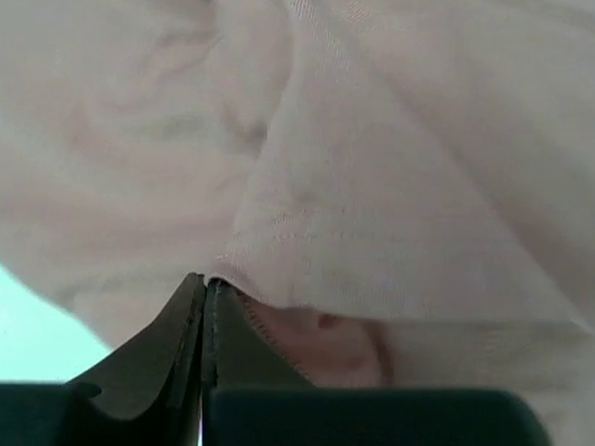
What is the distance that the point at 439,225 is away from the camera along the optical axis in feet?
0.518

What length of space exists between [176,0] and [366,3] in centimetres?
6.3

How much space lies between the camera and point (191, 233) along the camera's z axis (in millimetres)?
192

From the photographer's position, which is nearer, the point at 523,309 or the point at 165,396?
the point at 165,396

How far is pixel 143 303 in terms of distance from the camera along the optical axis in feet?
0.676

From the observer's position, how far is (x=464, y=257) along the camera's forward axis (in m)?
0.158

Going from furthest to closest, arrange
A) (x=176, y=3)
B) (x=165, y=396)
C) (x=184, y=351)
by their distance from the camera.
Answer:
(x=176, y=3), (x=184, y=351), (x=165, y=396)

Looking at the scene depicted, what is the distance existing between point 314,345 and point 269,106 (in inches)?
2.78

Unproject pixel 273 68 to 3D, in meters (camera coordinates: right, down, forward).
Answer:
(-0.007, -0.045, 0.165)

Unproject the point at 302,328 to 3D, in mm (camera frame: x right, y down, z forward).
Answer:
(1, 30, 162)

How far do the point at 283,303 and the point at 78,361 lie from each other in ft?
0.390

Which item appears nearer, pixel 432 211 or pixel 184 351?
pixel 184 351

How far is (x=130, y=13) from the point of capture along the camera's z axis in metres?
0.187

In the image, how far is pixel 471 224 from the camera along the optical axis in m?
0.156

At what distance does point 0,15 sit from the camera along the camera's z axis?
20.7 centimetres

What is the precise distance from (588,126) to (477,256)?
4.1cm

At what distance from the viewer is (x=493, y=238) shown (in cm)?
15.6

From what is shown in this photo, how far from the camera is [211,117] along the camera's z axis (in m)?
0.180

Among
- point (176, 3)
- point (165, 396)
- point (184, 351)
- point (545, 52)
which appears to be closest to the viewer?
point (165, 396)

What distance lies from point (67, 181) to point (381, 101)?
12.4cm

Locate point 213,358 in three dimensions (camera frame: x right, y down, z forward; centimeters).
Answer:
(-1.3, 2.1, 8.7)

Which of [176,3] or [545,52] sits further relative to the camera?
[176,3]

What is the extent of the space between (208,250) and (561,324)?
0.106 m
